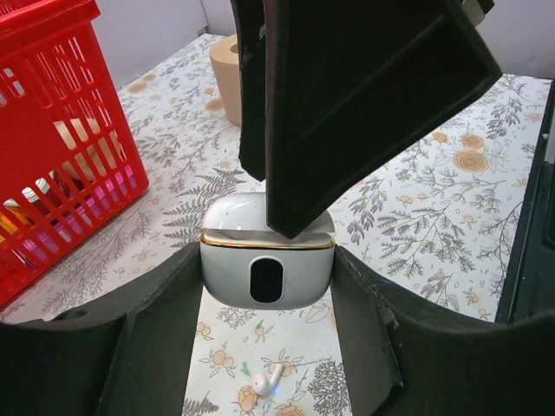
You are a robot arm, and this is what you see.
Point x=238, y=113 sits 0.515 m from the camera.
In this image, the depth of point x=388, y=152 is roughly 0.104 m.
By my estimate, point x=488, y=78 is 0.089 m from the camera.
The additional distance from the camera to point x=533, y=89, beyond point x=213, y=318, is 0.168 m.
